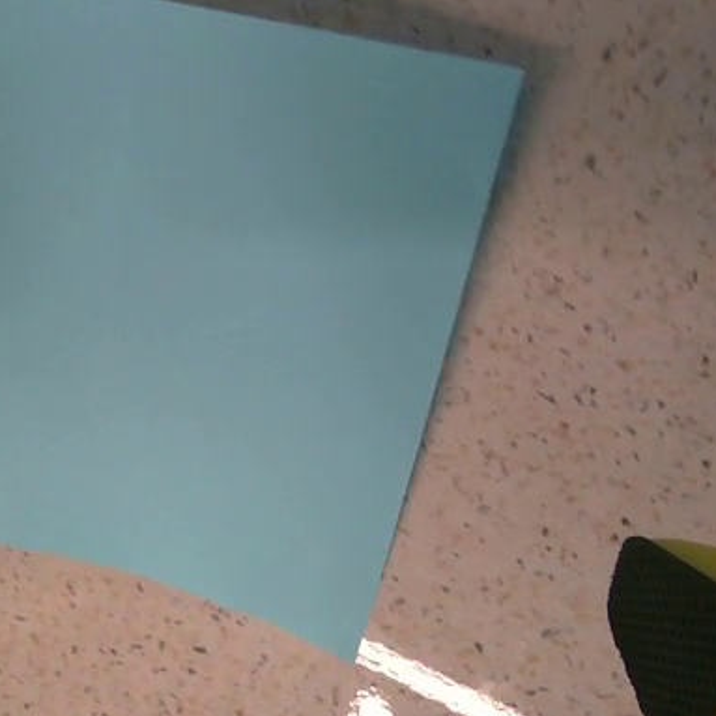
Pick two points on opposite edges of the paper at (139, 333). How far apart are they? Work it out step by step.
Physical span ~ 18.4 cm
Edges: (84, 557), (220, 13)
Span in the image = sqrt((220 - 84)**2 + (557 - 13)**2) = 561 px
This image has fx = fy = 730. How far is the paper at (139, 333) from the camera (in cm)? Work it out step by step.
Depth = focal length * physical span / span in the image = 730 * 18.4 / 561 = 23.9 cm
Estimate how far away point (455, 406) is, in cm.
22.3
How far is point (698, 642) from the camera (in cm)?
7.6
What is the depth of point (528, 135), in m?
0.218
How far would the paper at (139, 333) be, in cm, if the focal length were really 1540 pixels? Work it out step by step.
Depth = focal length * physical span / span in the image = 1540 * 18.4 / 561 = 50.5 cm
